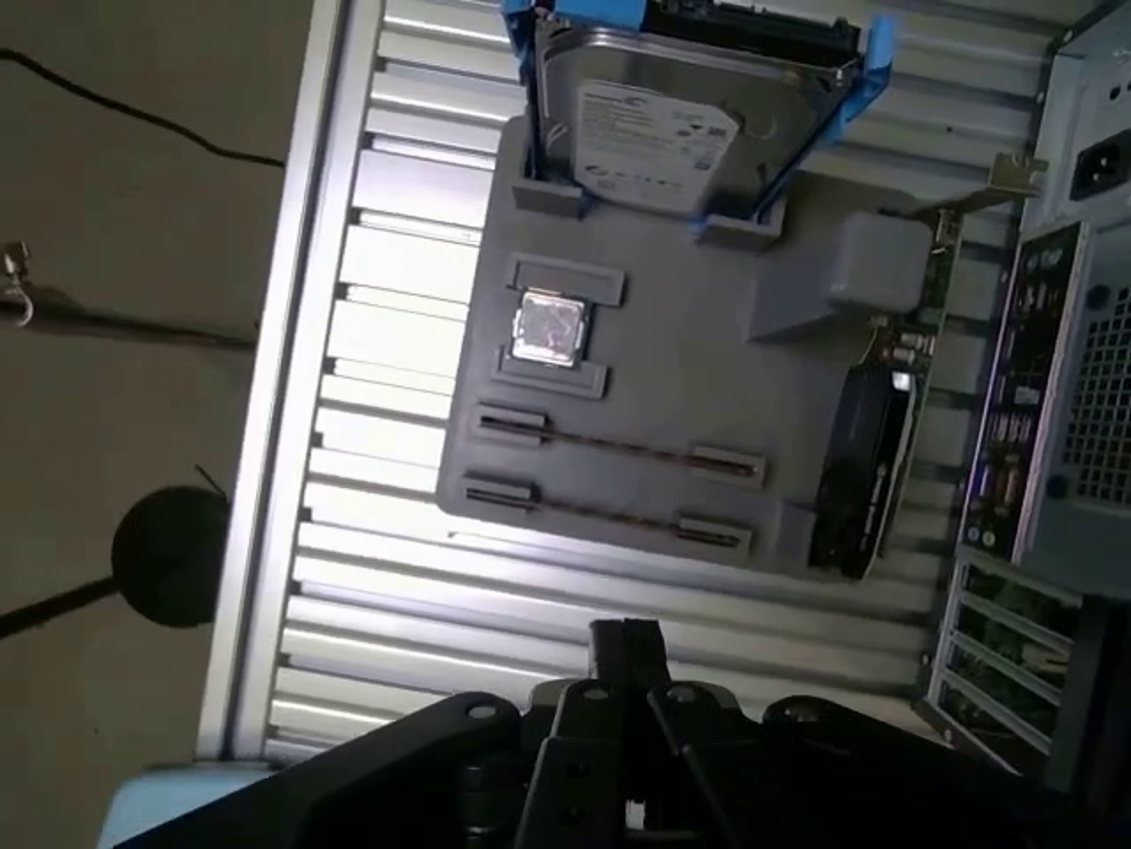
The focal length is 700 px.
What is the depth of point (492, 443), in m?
0.357
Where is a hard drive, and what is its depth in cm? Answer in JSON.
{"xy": [681, 115], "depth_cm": 24.6}
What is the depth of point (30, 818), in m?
1.235
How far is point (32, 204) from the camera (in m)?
1.159
